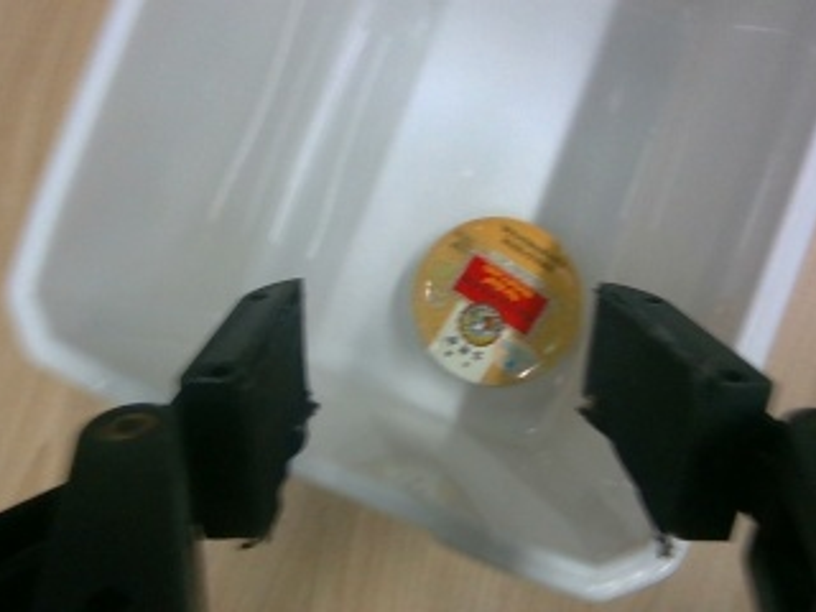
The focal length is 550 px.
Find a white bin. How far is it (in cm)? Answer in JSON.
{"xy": [297, 131], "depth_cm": 27.1}
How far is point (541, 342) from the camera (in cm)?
23.8
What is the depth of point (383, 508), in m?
0.130
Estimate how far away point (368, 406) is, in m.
0.250
